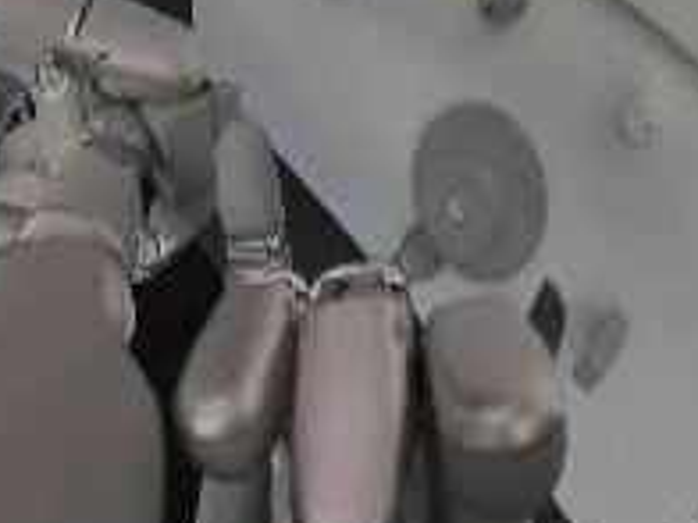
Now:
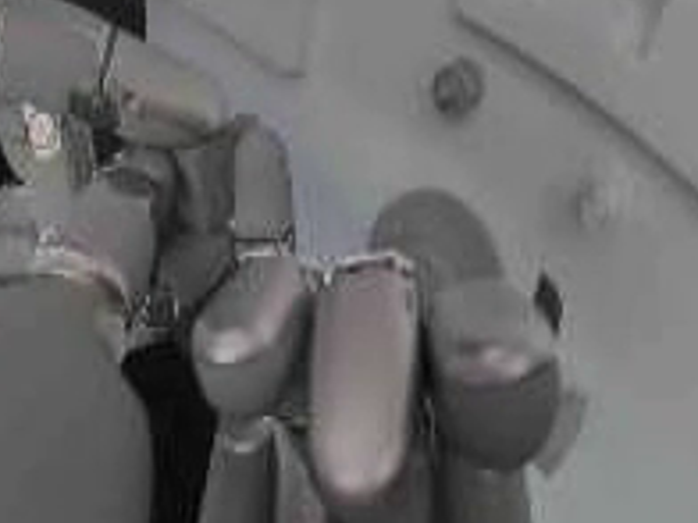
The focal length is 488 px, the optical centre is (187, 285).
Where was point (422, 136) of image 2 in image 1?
[466, 46]
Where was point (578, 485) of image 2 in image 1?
[616, 405]
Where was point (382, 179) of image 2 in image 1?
[428, 91]
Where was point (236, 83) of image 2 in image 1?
[283, 0]
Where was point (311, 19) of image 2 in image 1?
out of view
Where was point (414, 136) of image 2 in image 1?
[459, 46]
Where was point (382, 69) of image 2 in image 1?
out of view
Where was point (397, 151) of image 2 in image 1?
[442, 62]
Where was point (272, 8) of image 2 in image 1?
out of view
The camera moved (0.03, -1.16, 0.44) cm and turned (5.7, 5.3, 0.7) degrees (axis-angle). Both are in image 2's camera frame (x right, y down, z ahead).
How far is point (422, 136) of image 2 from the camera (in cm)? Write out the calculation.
Same point in image 1: (466, 46)
Lens distortion: too large to triangulate
Estimated depth ≈ 17.1 cm
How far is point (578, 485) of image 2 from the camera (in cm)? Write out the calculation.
Same point in image 1: (616, 405)
Lens distortion: too large to triangulate
Estimated depth ≈ 14.6 cm
